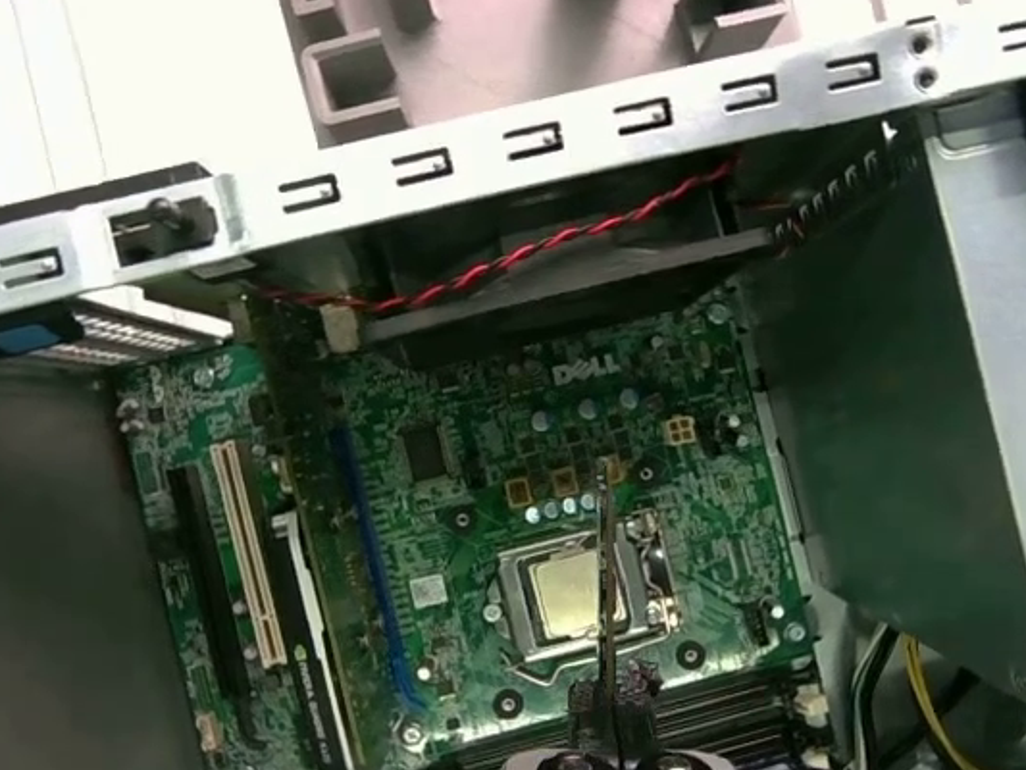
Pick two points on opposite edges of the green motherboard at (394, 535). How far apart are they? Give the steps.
Physical span ≈ 24.1 cm
Edges: (166, 591), (762, 445)
Apparent span = √((762 - 166)² + (591 - 445)²) = 614 px
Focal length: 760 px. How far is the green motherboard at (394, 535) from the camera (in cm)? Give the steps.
Distance from the camera = focal length · physical span / apparent span = 760 · 24.1 / 614 = 29.8 cm
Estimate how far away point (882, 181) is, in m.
0.19
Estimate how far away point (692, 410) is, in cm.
30.6
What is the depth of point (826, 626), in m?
0.32
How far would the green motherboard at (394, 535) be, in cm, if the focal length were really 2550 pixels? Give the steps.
Distance from the camera = focal length · physical span / apparent span = 2550 · 24.1 / 614 = 100.1 cm
